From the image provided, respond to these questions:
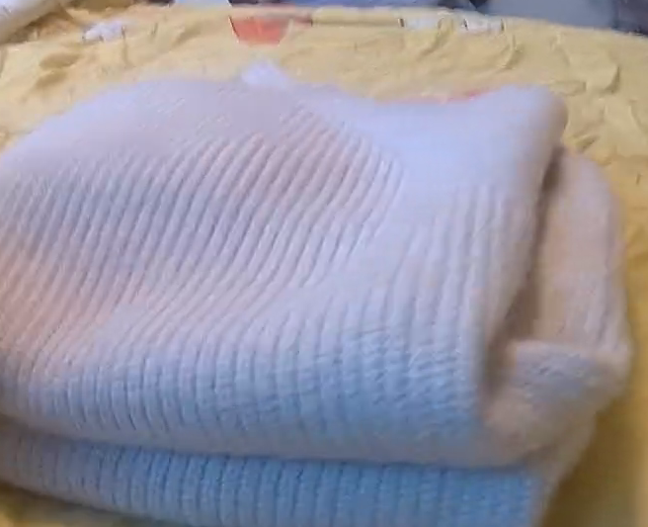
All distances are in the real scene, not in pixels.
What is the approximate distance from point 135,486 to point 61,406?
0.089 ft

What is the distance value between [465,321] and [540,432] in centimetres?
2.9

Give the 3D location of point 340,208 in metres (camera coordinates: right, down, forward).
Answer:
(0.004, -0.016, 0.207)

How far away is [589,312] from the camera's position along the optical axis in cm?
19.1

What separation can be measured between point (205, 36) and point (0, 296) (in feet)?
1.716

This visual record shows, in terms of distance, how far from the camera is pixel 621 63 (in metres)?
0.577

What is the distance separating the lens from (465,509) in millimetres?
149

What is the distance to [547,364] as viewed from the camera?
0.154m

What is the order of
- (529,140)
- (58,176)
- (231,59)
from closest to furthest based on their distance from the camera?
(58,176) < (529,140) < (231,59)

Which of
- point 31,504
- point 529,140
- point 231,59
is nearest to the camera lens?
point 31,504

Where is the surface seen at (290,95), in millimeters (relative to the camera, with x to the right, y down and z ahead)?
(-15, -68, 292)

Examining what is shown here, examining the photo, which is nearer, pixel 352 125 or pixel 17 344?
pixel 17 344

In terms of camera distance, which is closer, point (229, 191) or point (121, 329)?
point (121, 329)

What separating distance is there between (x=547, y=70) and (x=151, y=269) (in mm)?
456

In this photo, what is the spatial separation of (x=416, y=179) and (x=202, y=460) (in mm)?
102

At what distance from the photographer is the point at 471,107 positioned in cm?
28.5

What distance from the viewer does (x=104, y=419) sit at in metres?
0.164

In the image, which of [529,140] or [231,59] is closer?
[529,140]

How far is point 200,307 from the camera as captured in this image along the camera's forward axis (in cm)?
17.5

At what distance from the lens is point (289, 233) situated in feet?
0.643

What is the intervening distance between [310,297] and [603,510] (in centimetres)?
9.5

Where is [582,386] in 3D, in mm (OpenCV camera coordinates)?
(57, 27, 155)

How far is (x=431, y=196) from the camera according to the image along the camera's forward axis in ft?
0.665
